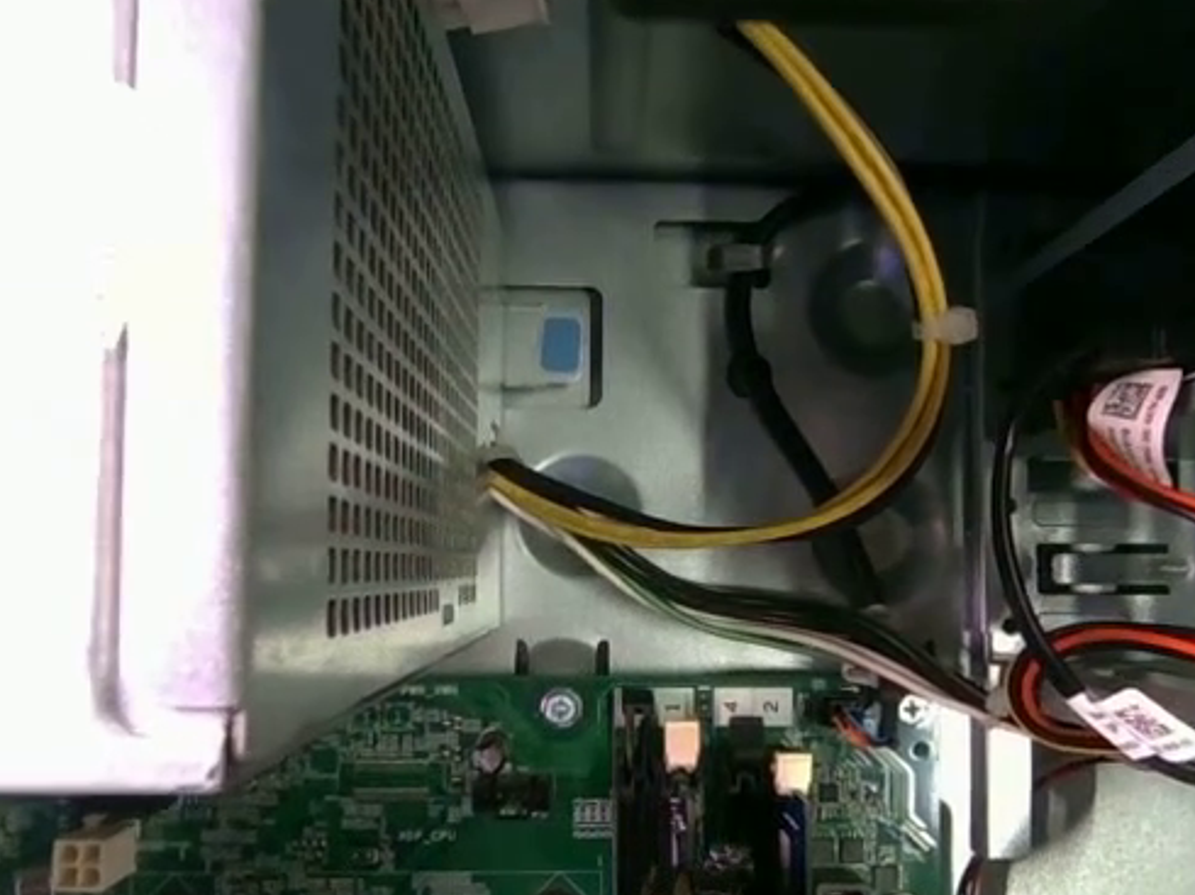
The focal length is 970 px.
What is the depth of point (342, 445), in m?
0.082
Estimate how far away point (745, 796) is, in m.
0.192
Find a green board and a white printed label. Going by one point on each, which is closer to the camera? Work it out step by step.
Green board: at (432, 845), depth ≈ 19.7 cm
White printed label: at (1132, 408), depth ≈ 14.6 cm
Comparison: 14.6 < 19.7
Closer to the camera: white printed label
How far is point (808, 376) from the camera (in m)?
0.214
